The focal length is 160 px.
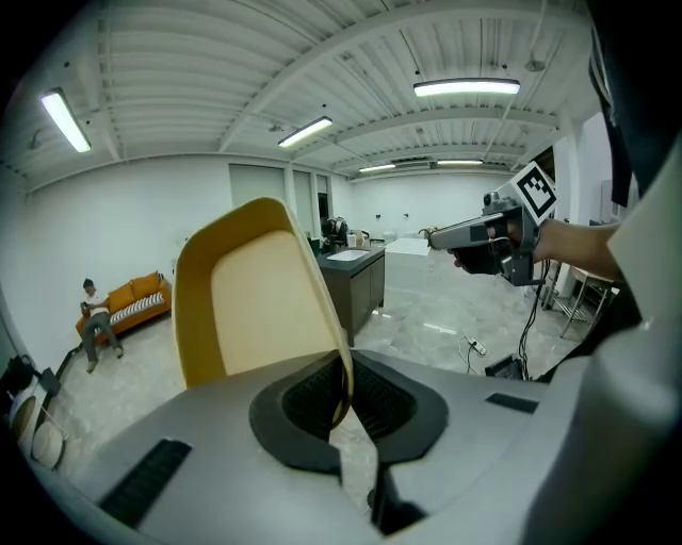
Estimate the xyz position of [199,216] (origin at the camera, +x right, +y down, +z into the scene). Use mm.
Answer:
(-2752, -1072, 2422)

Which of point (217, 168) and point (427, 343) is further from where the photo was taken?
point (217, 168)

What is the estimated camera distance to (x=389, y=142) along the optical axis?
10.701 feet

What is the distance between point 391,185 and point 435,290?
4437 millimetres

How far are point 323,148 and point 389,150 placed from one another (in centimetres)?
194.6

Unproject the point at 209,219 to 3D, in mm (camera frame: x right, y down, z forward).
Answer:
(-2643, -1040, 2591)

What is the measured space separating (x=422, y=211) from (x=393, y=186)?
1.33 metres

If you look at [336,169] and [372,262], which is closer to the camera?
[372,262]

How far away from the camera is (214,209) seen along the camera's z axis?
2.65 m

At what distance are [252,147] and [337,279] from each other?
3.89m

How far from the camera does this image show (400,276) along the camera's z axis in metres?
2.35

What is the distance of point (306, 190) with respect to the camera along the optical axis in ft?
15.27

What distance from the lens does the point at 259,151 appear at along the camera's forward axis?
2996mm

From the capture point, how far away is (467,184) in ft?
12.86

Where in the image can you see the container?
(262, 310)

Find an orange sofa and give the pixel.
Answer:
(144,296)

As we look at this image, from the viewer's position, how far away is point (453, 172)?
13.109ft

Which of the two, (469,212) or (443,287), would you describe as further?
(469,212)

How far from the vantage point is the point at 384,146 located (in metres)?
3.54
